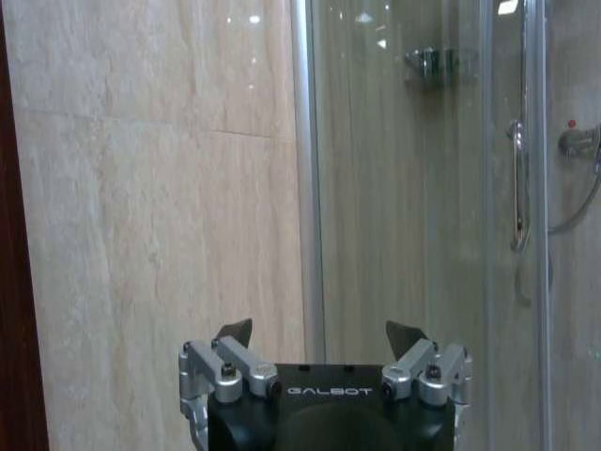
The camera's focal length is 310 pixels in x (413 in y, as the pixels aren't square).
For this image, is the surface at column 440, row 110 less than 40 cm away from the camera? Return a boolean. False
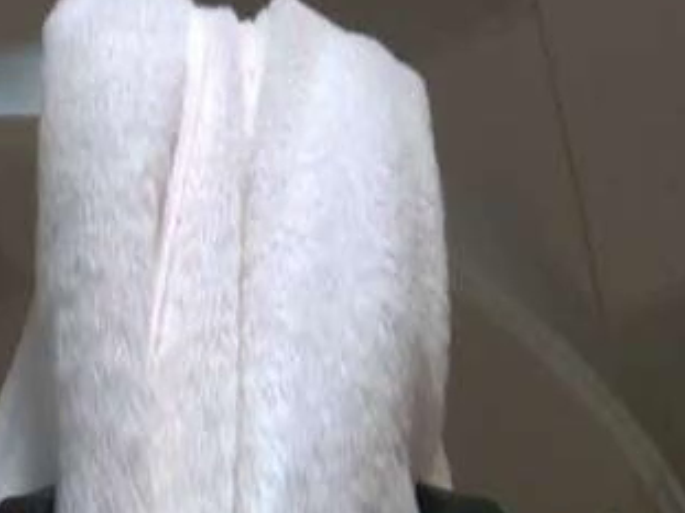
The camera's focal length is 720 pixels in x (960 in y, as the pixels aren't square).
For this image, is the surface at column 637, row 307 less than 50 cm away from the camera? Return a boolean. False
